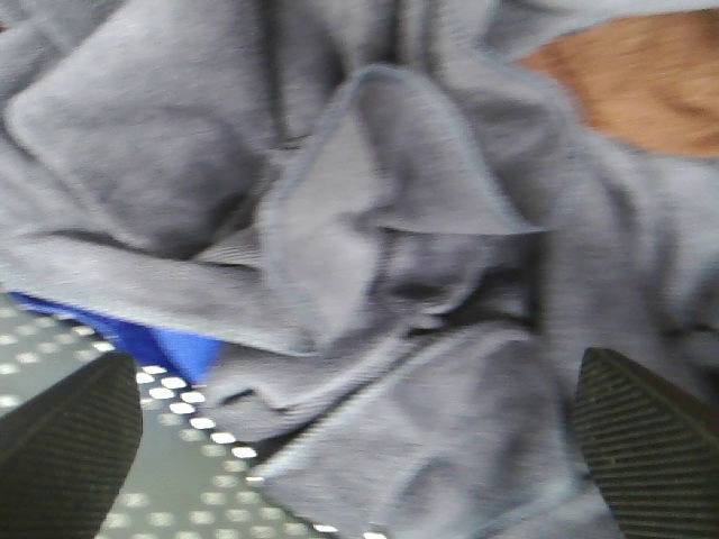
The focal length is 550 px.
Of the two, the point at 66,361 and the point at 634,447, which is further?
the point at 66,361

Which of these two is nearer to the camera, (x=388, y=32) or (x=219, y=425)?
(x=388, y=32)

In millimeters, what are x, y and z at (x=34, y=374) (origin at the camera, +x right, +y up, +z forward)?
(-111, -44, 192)

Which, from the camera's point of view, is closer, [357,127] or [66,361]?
[357,127]

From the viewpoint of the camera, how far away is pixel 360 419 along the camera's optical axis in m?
0.208

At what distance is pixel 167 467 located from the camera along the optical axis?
192 millimetres

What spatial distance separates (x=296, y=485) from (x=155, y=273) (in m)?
0.092

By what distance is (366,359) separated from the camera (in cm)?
21.3

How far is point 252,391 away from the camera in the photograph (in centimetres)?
21.2

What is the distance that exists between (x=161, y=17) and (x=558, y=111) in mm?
128

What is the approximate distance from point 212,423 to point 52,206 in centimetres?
10.2

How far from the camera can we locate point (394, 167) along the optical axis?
0.191 metres

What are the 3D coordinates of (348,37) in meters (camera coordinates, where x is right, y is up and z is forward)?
(-0.003, 0.073, 0.196)

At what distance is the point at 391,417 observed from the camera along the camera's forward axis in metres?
0.207

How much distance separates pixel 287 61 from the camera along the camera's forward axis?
0.691 ft

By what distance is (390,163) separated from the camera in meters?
0.189

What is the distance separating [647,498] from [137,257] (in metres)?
0.175

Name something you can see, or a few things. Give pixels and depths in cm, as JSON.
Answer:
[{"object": "crumpled towel", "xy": [370, 225], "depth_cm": 19.7}]
